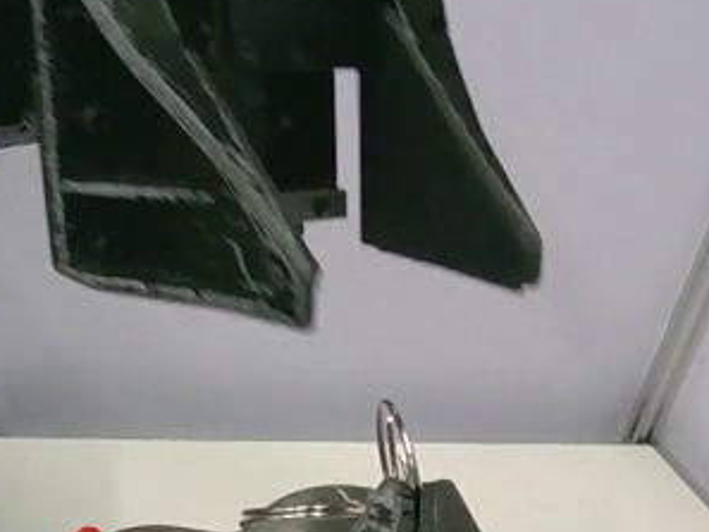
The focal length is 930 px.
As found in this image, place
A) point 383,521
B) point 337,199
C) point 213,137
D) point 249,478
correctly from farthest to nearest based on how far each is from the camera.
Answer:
point 249,478 > point 337,199 > point 213,137 > point 383,521

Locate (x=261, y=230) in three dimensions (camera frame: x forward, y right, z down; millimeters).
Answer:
(196, -19, -7)

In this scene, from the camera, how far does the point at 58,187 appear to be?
0.229 m

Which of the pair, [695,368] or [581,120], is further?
[695,368]

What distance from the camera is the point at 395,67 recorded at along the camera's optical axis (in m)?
0.256

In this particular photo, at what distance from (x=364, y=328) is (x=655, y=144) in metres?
0.337

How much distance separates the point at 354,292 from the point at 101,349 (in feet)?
0.774

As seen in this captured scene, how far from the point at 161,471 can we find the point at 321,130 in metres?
0.561

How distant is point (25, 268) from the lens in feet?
2.616

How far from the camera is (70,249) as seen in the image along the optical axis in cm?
23.2

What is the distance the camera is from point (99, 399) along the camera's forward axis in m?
0.868

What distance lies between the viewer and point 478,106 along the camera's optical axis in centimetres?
84.3

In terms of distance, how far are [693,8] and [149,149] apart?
0.756 metres

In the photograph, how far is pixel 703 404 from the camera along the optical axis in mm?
984

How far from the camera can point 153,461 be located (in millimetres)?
795

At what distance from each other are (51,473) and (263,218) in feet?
2.051

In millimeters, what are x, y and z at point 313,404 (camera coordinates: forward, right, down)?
(933, -40, 140)

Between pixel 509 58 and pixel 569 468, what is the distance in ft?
1.341

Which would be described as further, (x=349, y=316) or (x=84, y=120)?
(x=349, y=316)

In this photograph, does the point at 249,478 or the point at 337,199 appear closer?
the point at 337,199

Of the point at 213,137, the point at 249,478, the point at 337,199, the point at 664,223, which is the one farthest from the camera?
the point at 664,223

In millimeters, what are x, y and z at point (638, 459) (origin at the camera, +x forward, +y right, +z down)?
(982, 312, 211)

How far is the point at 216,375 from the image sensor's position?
0.890 meters
